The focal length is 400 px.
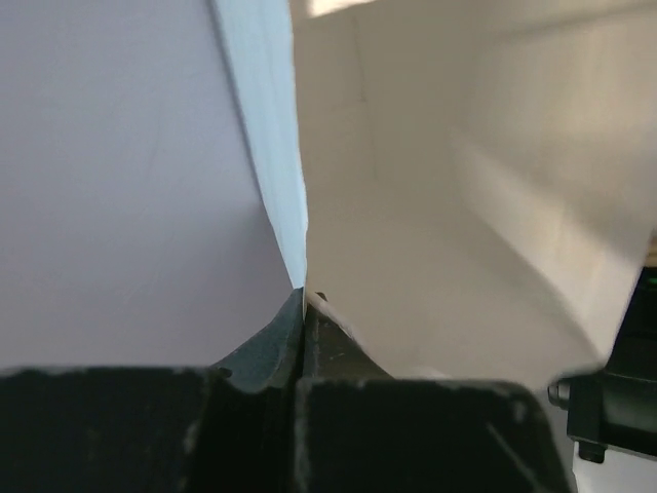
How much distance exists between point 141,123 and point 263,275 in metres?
0.166

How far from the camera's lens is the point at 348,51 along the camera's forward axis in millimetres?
311

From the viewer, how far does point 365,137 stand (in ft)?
1.104

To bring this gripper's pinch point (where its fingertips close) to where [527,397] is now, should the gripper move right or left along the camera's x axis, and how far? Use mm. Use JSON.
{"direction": "right", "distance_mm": 23}

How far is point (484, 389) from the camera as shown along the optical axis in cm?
3.3

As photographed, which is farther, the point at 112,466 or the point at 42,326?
the point at 42,326

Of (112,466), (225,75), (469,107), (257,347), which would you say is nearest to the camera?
(112,466)

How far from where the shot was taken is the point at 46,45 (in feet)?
0.696

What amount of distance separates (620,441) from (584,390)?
2.7 cm

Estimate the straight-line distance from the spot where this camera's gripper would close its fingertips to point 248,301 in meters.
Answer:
0.223

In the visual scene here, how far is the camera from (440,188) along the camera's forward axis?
314 millimetres

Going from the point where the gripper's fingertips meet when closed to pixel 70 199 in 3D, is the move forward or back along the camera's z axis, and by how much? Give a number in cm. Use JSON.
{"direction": "forward", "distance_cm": 8.2}

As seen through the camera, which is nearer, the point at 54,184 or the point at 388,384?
the point at 388,384

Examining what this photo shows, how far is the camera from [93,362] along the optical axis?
0.835 ft

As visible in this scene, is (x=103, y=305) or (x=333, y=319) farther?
(x=103, y=305)

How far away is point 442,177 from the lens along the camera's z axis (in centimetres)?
30.9

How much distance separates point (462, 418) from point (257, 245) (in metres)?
0.337

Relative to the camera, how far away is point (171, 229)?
28.8 centimetres

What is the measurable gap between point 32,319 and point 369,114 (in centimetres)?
27.1

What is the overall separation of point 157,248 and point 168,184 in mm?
45

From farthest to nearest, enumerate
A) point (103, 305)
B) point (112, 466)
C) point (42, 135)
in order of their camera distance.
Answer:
point (103, 305), point (42, 135), point (112, 466)

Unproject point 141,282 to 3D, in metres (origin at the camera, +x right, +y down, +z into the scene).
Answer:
(-0.128, 0.023, 0.275)

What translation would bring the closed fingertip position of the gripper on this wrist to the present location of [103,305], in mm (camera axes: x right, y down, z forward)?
(-137, 18, 106)

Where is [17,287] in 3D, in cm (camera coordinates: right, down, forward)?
(-16.9, 2.1, 21.7)

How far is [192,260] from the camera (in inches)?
12.03

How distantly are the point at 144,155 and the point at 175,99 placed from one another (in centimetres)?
4.6

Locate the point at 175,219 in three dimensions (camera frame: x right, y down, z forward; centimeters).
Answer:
(-10.9, -2.1, 28.8)
